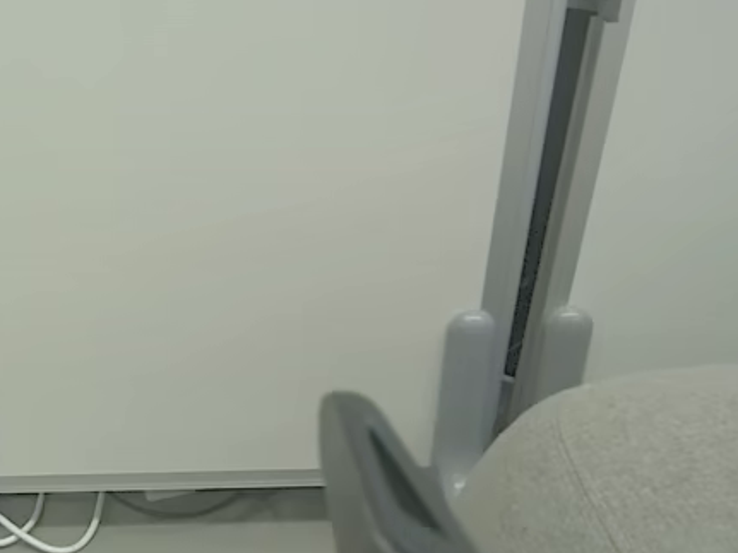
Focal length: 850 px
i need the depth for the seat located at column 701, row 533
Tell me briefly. 34 cm, roughly.
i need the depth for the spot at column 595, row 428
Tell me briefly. The spot at column 595, row 428 sits about 42 cm away.
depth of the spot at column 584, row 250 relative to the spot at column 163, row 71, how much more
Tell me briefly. Roughly 13 cm farther from the camera.
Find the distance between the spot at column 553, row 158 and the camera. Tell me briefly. It's about 72 cm away.
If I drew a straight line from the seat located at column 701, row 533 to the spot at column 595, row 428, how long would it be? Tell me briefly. Estimated: 9 cm.
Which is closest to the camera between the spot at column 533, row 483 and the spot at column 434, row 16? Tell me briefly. The spot at column 533, row 483.
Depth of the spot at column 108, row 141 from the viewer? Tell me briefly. It's about 63 cm away.
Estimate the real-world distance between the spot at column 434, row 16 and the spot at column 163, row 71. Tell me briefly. My estimate is 20 cm.
